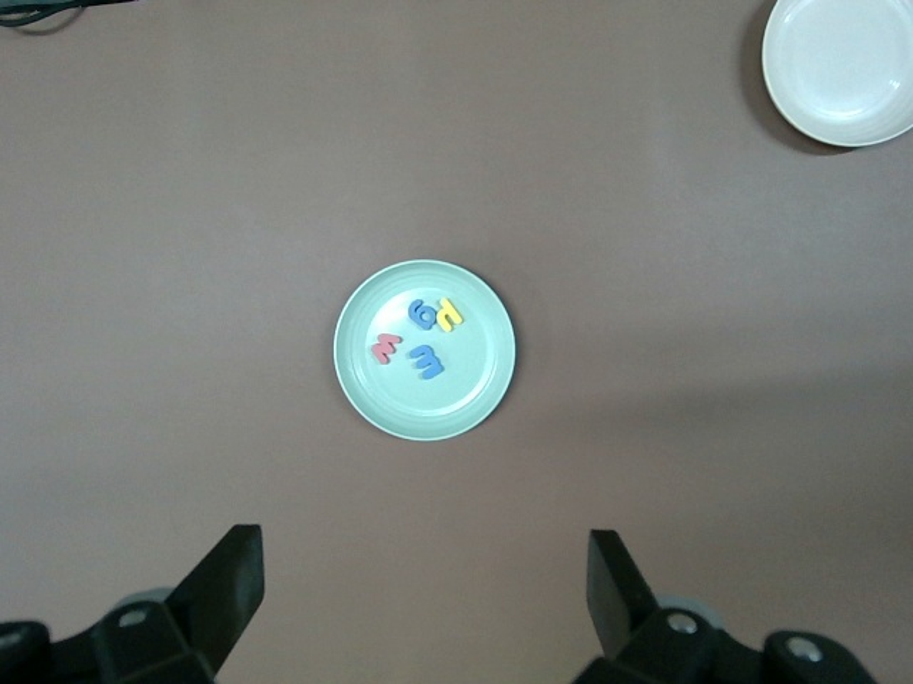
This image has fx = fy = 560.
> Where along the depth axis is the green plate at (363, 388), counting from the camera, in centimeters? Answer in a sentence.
Measured from the camera, the green plate at (363, 388) is 62.6 cm away.
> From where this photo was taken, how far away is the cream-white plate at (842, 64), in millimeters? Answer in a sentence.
The distance between the lens and the cream-white plate at (842, 64) is 581 mm.
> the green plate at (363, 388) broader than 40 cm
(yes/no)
no
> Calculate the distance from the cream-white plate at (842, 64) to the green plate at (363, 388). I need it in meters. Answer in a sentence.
distance from the cream-white plate at (842, 64) to the green plate at (363, 388) is roughly 0.621 m
